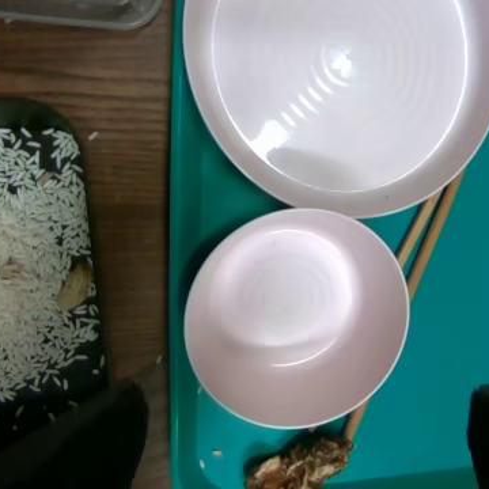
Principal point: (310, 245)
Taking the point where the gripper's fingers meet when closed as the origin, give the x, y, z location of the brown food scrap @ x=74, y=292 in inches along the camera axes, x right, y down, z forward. (-5.1, -0.3, 5.8)
